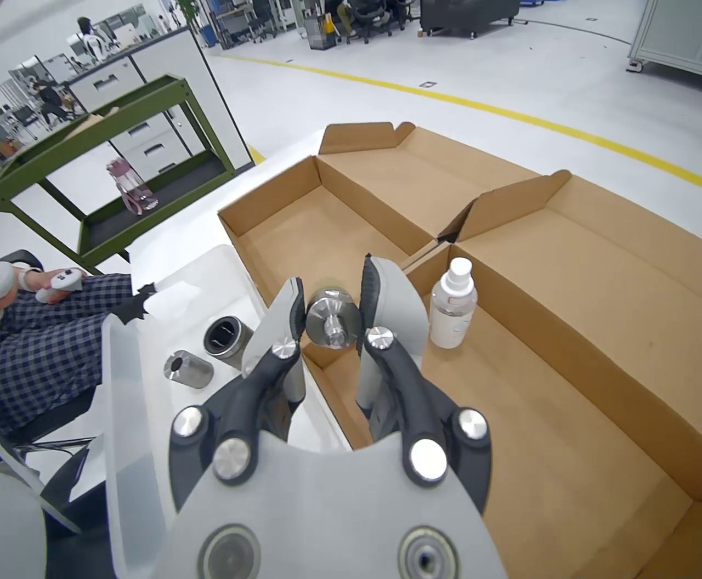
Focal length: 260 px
How far from the camera would you say the spray bottle at [453, 306] is?
(A) 22 cm (B) 15 cm
A
What depth would a depth sensor at the camera report for point [271, 512]?
(A) 3 cm (B) 5 cm (C) 10 cm
B
Would you say point [261, 153] is behind point [109, 238], depth-wise, from the camera's view?
(A) Yes (B) No
A
